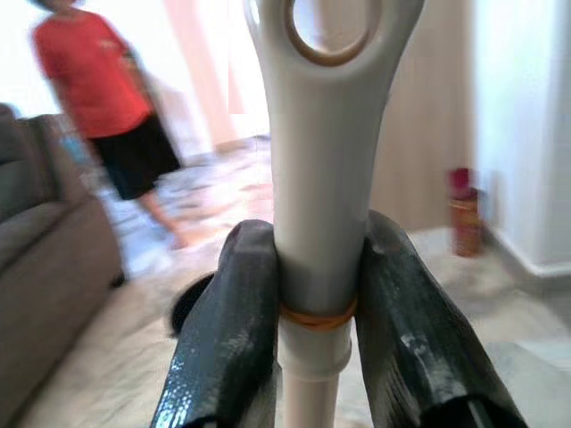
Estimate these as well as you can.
The depth of the spot at pixel (x=293, y=152) is 6.6 centimetres.
Between the white broom handle seen at (x=320, y=134) and the spot at pixel (x=520, y=251), the one lying at greater depth is the spot at pixel (x=520, y=251).
Looking through the camera, the spot at pixel (x=499, y=40) is about 86.4 centimetres away.
Depth comparison of the spot at pixel (x=296, y=319) and the spot at pixel (x=546, y=71): the farther is the spot at pixel (x=546, y=71).
